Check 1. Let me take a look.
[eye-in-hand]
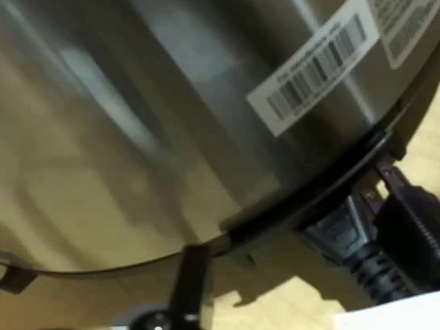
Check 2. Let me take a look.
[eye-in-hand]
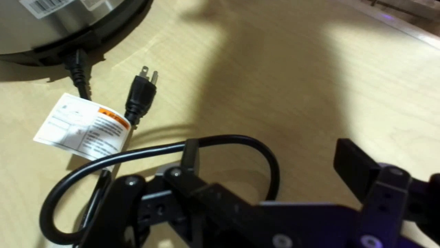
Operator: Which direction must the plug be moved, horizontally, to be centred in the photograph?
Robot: Right
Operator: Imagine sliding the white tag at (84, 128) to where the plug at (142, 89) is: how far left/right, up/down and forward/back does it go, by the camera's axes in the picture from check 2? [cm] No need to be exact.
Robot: Right: 4 centimeters, then up: 3 centimeters, then forward: 1 centimeter
